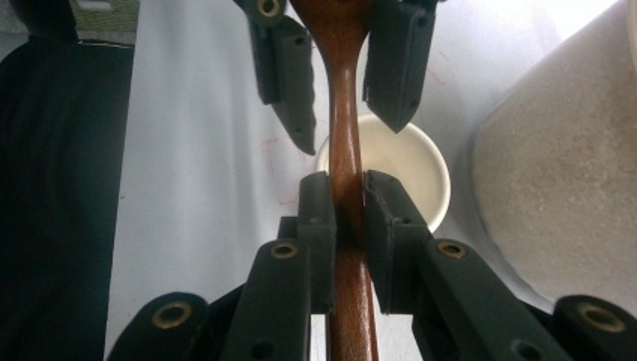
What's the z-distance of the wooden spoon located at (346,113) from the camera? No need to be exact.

95 mm

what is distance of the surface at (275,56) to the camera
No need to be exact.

94 mm

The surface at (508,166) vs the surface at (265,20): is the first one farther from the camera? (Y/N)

Y

